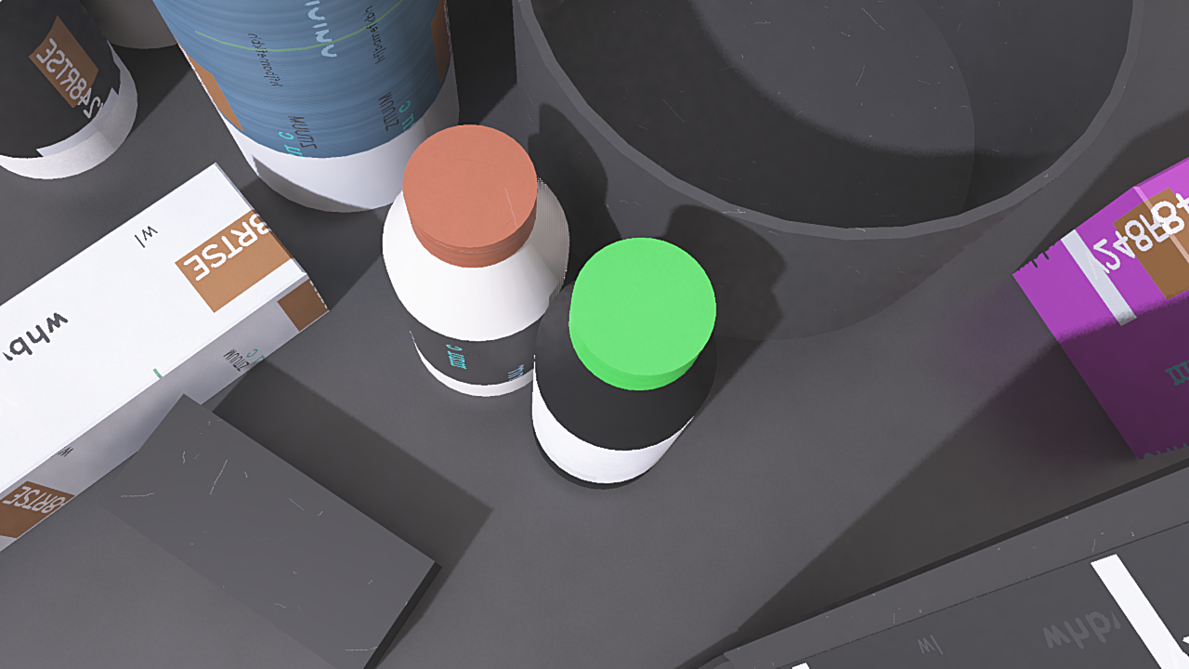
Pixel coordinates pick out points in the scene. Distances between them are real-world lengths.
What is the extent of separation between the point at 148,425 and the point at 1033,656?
0.245 m

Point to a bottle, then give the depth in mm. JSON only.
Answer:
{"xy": [476, 257], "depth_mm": 224}

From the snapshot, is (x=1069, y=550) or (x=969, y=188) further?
(x=969, y=188)

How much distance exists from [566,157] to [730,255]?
5.4cm

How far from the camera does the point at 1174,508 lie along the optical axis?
18.4cm

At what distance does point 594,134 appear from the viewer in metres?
0.245

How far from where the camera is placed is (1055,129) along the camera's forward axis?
0.284m

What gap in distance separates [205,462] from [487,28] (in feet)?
0.588

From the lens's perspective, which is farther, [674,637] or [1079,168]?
[1079,168]

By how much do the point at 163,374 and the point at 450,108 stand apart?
122 mm

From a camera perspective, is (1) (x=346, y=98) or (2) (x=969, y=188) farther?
(2) (x=969, y=188)

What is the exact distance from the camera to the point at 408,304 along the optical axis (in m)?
0.250

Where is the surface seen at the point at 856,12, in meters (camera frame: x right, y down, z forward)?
(0.096, -0.118, 0.364)

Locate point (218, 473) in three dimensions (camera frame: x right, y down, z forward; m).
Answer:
(-0.106, 0.039, 0.280)

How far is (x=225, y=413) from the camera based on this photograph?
1.019 ft

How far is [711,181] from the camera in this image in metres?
0.340

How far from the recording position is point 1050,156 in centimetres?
27.1

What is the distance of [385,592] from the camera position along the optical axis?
27.4 centimetres
